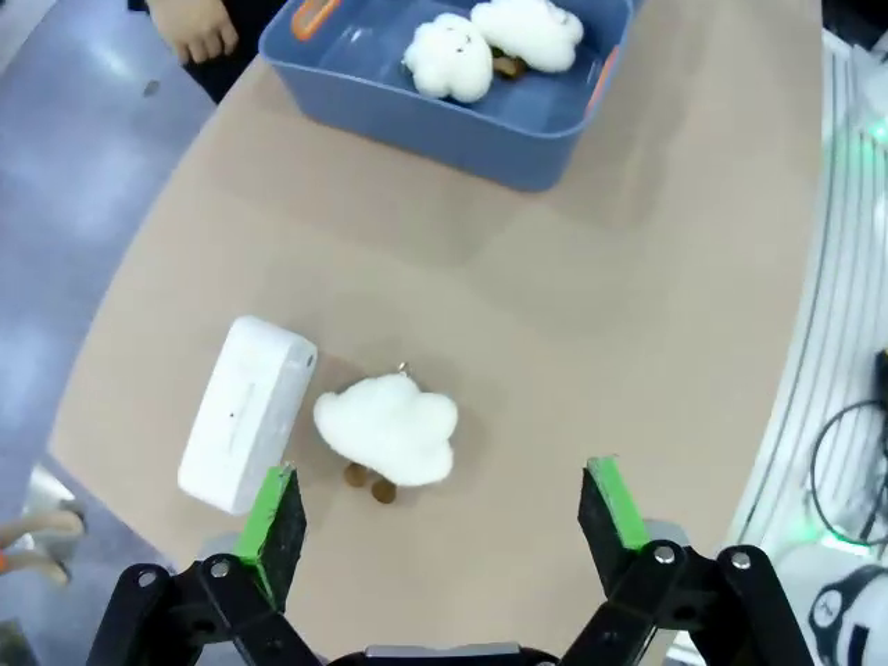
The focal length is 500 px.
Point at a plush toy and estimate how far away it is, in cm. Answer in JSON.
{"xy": [390, 429], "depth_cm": 33.3}
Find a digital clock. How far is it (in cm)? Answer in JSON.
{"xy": [247, 411], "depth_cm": 30.9}
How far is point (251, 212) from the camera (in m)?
0.414
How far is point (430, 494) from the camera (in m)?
0.359
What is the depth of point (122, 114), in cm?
148.0
